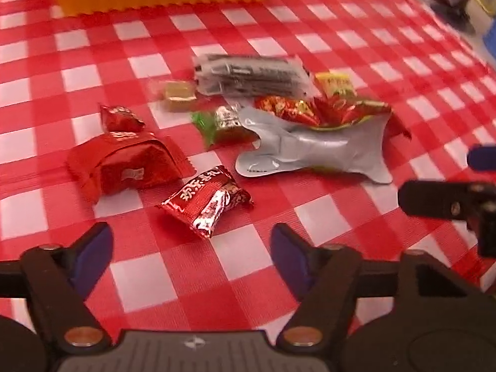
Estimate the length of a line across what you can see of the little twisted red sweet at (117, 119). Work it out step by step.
Physical span: about 2.5 cm
Edge pixels: (100, 119), (141, 119)
Apparent span = 141 - 100 = 41 px
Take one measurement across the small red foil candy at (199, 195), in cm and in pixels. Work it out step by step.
Physical span: about 2.7 cm
Edge pixels: (188, 181), (219, 219)
Apparent span = sqrt((219 - 188)^2 + (219 - 181)^2) = 49 px
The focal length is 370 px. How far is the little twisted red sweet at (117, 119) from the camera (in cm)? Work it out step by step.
Depth = focal length * physical span / apparent span = 370 * 2.5 / 41 = 22.6 cm
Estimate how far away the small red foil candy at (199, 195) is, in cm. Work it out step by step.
Depth = focal length * physical span / apparent span = 370 * 2.7 / 49 = 20.4 cm
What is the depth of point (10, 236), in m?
0.182
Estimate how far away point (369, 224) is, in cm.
20.8
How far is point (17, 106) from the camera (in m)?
0.249
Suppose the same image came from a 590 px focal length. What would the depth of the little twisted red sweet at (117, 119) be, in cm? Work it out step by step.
Depth = focal length * physical span / apparent span = 590 * 2.5 / 41 = 36.0 cm
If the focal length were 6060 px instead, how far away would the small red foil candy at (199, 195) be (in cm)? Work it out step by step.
Depth = focal length * physical span / apparent span = 6060 * 2.7 / 49 = 333.9 cm
